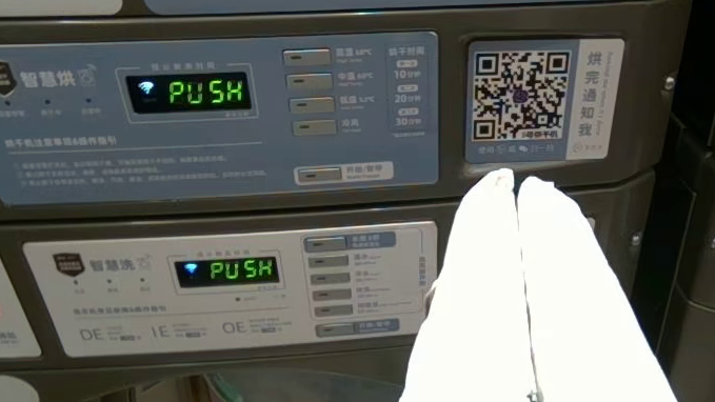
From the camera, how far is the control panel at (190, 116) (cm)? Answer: 44.1 cm
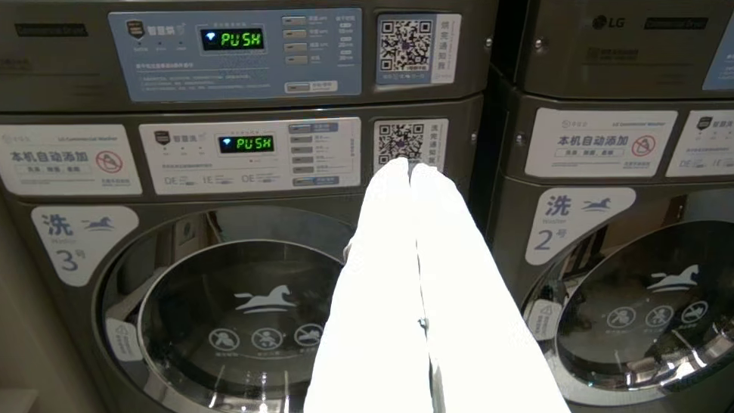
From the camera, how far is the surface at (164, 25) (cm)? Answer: 55.5 cm
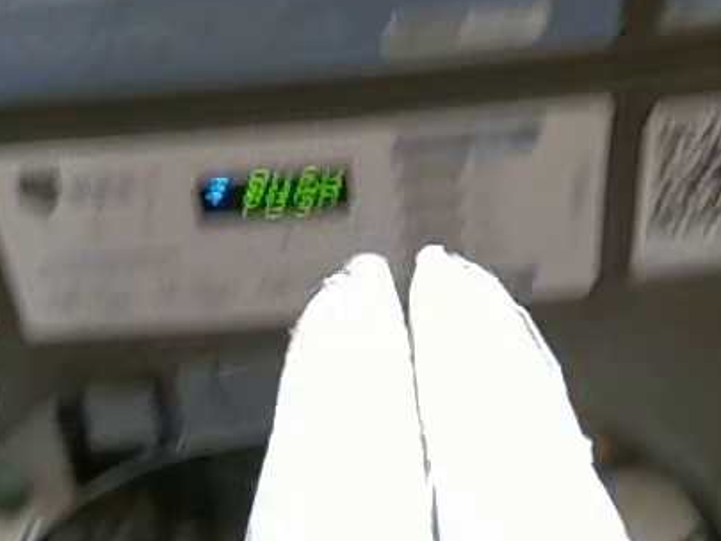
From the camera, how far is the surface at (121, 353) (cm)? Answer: 58.4 cm
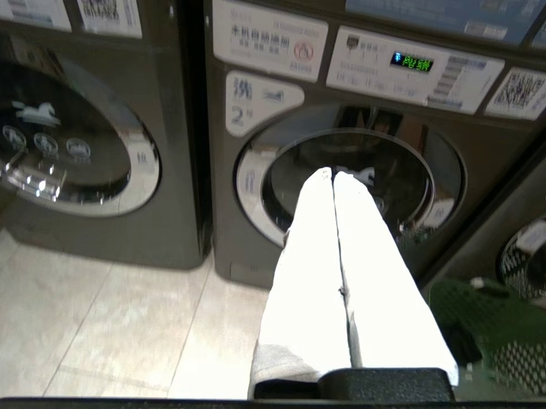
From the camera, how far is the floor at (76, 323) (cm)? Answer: 123.0 cm
